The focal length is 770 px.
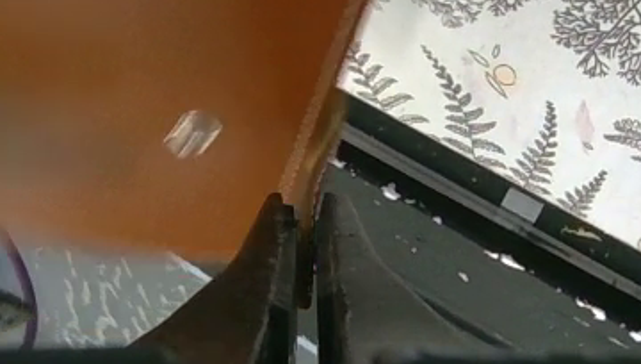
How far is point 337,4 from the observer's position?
0.432ft

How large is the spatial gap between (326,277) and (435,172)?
0.19m

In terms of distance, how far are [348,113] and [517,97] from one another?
71 millimetres

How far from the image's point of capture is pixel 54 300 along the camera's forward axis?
0.54m

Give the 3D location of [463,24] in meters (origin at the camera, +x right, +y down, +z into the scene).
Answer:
(0.044, -0.049, 0.236)

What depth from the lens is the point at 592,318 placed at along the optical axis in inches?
11.08

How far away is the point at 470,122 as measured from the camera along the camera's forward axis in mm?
258

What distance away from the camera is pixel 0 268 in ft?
1.83

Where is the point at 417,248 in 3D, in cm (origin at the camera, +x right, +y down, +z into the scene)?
(3.8, 2.6, 30.9)

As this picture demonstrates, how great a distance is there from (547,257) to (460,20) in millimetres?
97

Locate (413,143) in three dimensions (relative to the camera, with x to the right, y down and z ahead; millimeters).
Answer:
(34, -14, 282)

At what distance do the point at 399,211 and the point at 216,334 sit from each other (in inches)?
8.76

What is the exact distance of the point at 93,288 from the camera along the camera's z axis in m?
0.49

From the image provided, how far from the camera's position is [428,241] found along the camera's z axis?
303mm

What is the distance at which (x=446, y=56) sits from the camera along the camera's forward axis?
247mm

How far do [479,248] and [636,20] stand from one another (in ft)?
0.36

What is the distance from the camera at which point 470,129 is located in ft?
0.85

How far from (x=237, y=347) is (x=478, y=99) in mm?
188
